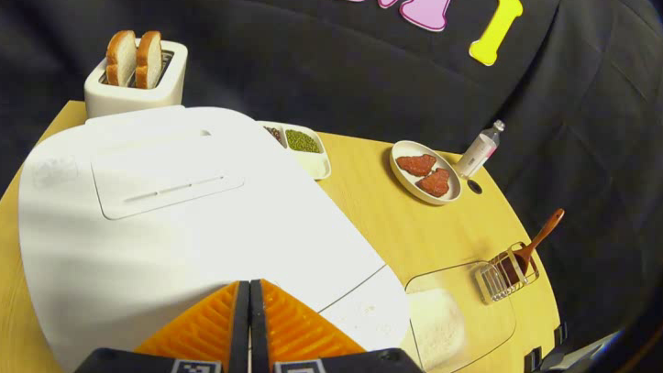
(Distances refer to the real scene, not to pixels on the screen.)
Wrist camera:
Going straight from the spot at pixel (319, 349) to the spot at pixel (175, 187) covers 151 mm.
From the look of it, the spot at pixel (319, 349) is 92 mm from the camera.
Of the spot at pixel (411, 116) and the spot at pixel (175, 187), the more remote from the camera is the spot at pixel (411, 116).
From where the picture was taken, the spot at pixel (261, 302) is about 126 mm away.
Relative to the camera, the spot at pixel (342, 223) sits at a depth of 211 mm.
A straight line from the spot at pixel (434, 236) to the spot at pixel (261, 302) would be 487 mm long.
The spot at pixel (411, 116) and the spot at pixel (437, 95) sit about 97 mm from each other.
Checking the spot at pixel (437, 95) against the spot at pixel (434, 236), the farther from the camera turns out to be the spot at pixel (437, 95).
